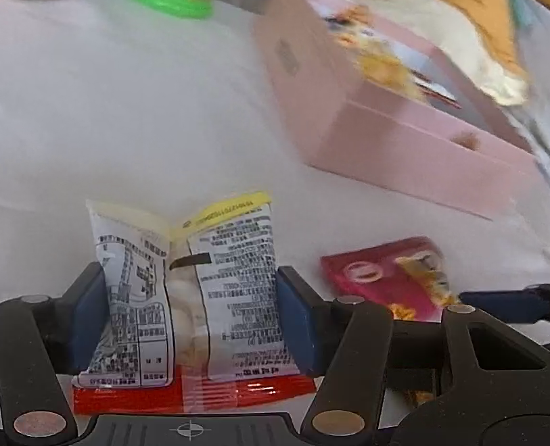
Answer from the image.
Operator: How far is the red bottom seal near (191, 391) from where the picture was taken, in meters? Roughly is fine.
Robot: 0.13 meters
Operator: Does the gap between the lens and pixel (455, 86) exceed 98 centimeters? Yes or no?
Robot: No
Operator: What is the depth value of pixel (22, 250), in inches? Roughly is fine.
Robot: 7 inches
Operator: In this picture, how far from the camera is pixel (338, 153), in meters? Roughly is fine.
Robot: 0.32 meters
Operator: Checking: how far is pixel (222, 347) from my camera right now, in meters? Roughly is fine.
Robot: 0.14 meters
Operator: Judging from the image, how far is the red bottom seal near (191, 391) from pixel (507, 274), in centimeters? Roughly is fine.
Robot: 30 centimeters
